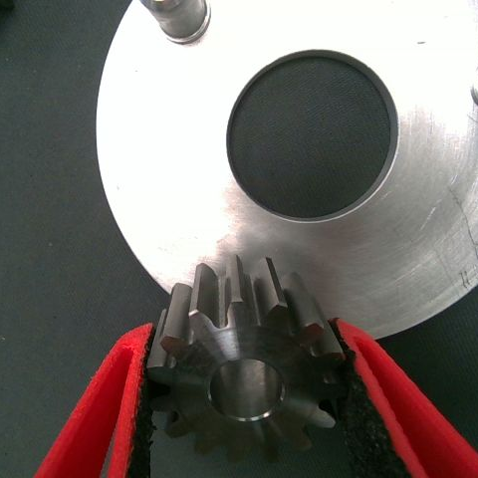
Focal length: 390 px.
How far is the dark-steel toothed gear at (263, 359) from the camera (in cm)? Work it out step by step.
Physical size ≈ 4.0 cm
Endpoints: (150, 356), (341, 362)
Apparent size = √((341 - 150)² + (362 - 356)²) = 191 px
Depth = focal length · physical size / apparent size = 390 · 4.0 / 191 = 8.2 cm
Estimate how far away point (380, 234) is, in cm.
11.8
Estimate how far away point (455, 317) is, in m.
0.126
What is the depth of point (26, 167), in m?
0.136
